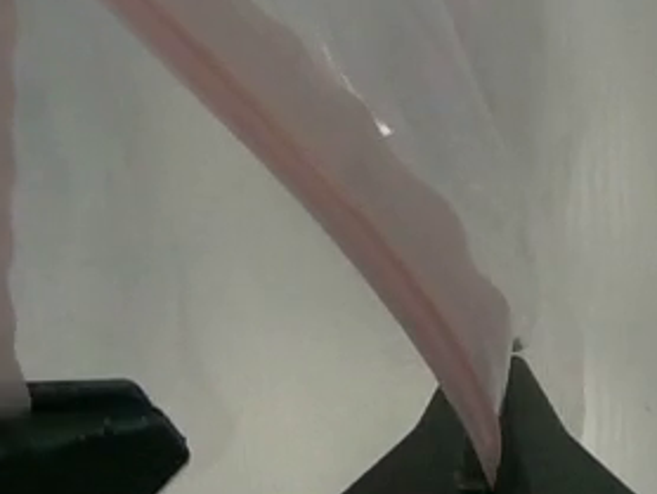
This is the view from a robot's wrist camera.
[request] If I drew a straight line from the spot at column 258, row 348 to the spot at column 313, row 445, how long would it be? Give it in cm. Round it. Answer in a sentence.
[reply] The direct distance between the spot at column 258, row 348 and the spot at column 313, row 445 works out to 5 cm.
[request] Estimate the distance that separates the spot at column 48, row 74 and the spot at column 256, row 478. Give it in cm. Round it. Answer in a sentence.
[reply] The vector from the spot at column 48, row 74 to the spot at column 256, row 478 has a length of 18 cm.
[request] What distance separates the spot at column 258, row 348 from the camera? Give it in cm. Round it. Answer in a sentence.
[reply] The spot at column 258, row 348 has a depth from the camera of 38 cm.
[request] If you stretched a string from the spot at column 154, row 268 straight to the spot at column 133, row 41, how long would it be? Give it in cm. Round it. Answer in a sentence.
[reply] The distance separating the spot at column 154, row 268 and the spot at column 133, row 41 is roughly 9 cm.
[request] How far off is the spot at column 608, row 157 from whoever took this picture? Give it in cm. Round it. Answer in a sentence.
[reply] Measured from the camera, the spot at column 608, row 157 is 34 cm away.
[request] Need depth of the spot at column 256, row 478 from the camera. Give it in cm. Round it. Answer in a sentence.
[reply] As far as I can tell, the spot at column 256, row 478 is 39 cm from the camera.
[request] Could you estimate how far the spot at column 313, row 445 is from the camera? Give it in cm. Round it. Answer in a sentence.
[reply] The spot at column 313, row 445 appears at a camera distance of 38 cm.
